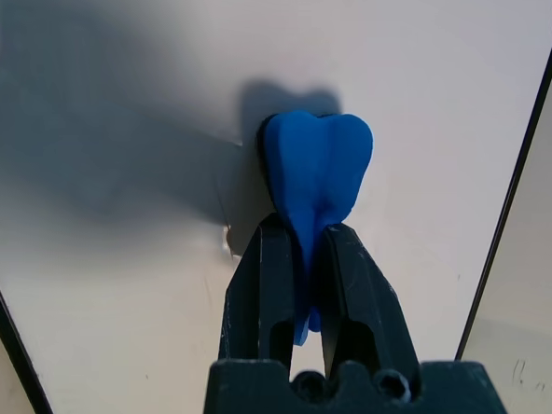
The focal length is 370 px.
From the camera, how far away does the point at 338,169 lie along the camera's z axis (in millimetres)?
115

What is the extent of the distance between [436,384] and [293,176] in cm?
6.5

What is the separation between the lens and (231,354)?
0.233ft

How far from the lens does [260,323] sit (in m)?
0.075

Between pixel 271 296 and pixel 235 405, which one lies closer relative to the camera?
pixel 235 405

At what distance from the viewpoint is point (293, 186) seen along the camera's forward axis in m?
0.109

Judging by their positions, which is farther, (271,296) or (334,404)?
(271,296)

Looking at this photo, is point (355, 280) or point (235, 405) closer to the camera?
point (235, 405)

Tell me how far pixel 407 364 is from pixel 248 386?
0.032 m

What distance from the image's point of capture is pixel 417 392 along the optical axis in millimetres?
62

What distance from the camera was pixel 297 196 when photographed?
4.34 inches

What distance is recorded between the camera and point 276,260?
93 mm

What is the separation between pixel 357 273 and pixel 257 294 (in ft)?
0.084

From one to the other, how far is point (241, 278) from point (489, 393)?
54 millimetres

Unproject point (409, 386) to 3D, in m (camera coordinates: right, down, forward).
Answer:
(0.023, 0.032, 0.065)

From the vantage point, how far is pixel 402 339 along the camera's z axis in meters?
0.075

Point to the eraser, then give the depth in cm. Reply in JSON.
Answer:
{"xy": [317, 170], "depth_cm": 11.3}

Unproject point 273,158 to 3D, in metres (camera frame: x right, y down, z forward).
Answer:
(-0.001, -0.014, 0.109)
